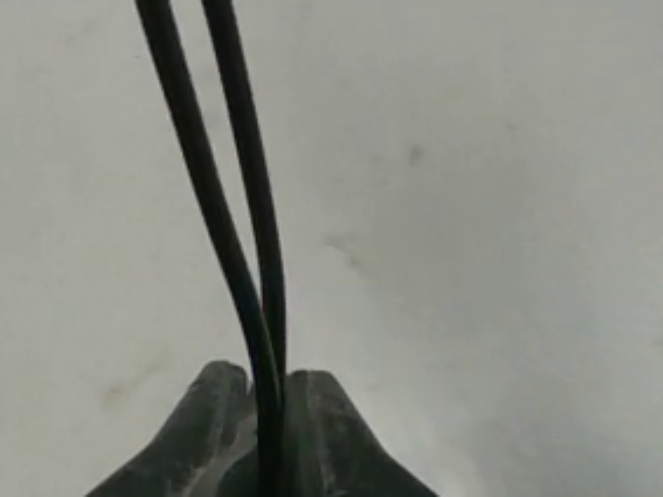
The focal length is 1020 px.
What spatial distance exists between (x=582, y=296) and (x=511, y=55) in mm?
62

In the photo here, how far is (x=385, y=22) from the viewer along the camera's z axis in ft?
0.834

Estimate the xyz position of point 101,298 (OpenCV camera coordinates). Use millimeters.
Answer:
(-60, 13, 263)

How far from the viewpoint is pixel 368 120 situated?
0.245 metres

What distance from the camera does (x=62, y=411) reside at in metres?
0.255

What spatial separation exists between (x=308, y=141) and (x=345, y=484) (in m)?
0.162

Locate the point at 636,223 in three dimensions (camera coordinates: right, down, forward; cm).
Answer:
(6.0, -0.5, 20.4)

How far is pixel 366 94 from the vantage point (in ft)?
0.814

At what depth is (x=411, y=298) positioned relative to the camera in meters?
0.221

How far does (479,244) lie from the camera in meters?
0.219

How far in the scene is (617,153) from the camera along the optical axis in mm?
212

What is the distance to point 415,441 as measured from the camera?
208 millimetres

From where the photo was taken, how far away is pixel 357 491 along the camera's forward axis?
0.310 feet

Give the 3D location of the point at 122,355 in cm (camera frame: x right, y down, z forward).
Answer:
(-5.2, 2.7, 25.2)

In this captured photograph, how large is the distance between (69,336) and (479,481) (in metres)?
0.118

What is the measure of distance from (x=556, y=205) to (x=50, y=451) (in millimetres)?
137

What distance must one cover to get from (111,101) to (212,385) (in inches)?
6.95

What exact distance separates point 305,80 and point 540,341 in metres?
0.095
